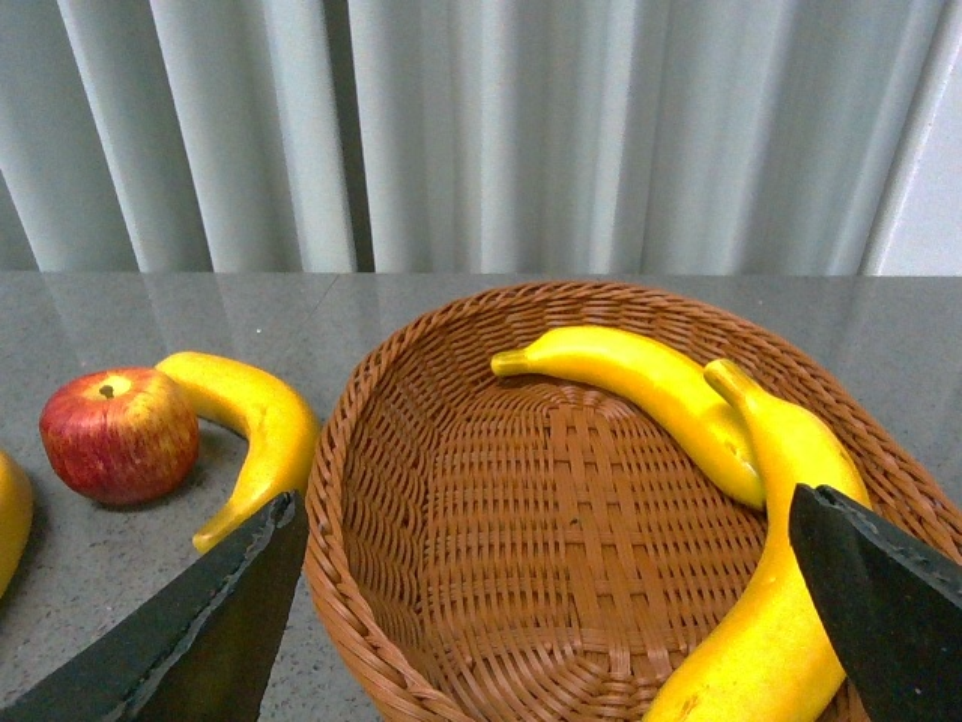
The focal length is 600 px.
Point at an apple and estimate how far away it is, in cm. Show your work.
Pixel: (117, 427)
Opposite edges: (104, 370), (137, 503)
Span in the image = √((137 - 104)² + (503 - 370)²) = 137 px
Real span ≈ 7.4 cm
Depth = focal length × real span / span in the image = 600 × 7.4 / 137 = 32.4 cm
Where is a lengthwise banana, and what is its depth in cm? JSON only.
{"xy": [767, 665], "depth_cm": 18.1}
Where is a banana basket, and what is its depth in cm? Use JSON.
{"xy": [522, 555], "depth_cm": 28.0}
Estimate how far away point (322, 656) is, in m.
0.247
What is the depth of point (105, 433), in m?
0.295
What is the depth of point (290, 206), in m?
0.638
